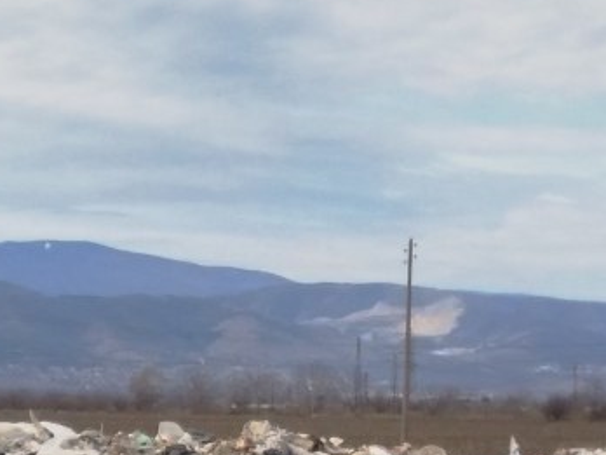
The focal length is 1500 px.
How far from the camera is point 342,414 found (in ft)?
149

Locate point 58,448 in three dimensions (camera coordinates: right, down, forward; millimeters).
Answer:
(-2372, 2144, 14425)

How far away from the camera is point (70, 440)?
1504cm

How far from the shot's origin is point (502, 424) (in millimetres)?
40561

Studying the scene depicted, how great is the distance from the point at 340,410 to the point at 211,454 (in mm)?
34783

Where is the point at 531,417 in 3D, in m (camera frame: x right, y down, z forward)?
(6.96, 5.78, 45.69)

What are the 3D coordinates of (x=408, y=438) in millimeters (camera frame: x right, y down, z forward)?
(2258, 4521, 32117)

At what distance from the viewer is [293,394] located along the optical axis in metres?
72.1

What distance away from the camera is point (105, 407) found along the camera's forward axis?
161 feet

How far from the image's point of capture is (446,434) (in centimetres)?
3430

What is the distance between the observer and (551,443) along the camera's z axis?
31.8 metres

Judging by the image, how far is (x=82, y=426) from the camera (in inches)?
1266

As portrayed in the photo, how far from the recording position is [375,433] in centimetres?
3369

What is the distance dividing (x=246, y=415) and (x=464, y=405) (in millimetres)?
17593
